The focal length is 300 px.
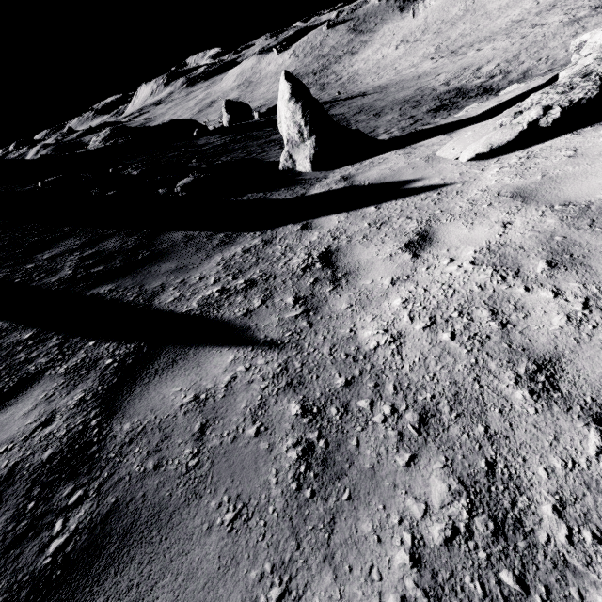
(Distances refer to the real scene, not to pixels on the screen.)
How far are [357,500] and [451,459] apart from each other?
20.1 inches

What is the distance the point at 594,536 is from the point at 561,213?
2.46 m

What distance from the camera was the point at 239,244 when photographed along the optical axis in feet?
16.0

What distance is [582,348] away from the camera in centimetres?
167

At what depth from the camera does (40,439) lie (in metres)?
2.02

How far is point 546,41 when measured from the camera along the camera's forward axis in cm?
2145

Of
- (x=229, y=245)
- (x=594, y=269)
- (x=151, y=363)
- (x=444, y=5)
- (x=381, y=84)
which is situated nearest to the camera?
(x=594, y=269)

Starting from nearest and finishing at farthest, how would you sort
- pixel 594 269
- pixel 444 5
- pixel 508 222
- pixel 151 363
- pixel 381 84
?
1. pixel 594 269
2. pixel 151 363
3. pixel 508 222
4. pixel 381 84
5. pixel 444 5

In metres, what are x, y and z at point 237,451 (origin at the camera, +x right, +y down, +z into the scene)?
(-0.36, 0.86, 1.72)

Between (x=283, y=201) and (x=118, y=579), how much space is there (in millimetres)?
6406

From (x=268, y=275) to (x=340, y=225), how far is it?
144 cm

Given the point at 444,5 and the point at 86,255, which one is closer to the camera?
the point at 86,255

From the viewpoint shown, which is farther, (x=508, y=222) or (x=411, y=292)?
(x=508, y=222)

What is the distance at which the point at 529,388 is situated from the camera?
1615 mm

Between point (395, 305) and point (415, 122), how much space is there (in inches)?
575

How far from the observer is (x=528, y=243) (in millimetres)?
2453

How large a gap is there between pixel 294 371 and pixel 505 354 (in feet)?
4.38

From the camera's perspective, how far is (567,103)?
13.6ft

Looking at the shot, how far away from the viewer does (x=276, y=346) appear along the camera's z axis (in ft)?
8.00

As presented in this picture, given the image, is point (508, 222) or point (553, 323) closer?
point (553, 323)

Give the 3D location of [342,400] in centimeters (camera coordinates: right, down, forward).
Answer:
(26, 62, 190)

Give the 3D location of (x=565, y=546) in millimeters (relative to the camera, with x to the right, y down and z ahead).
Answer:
(1003, 932, 1141)

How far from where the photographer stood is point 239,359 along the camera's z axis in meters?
2.38
